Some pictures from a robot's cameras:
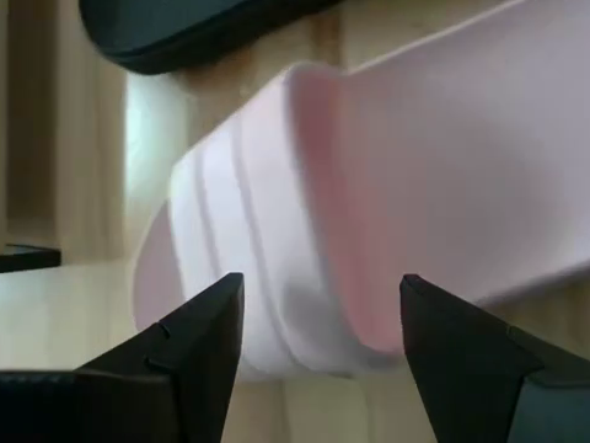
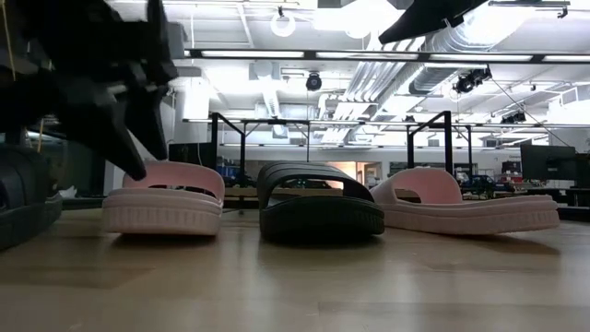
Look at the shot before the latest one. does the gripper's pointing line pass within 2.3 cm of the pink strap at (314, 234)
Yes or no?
Yes
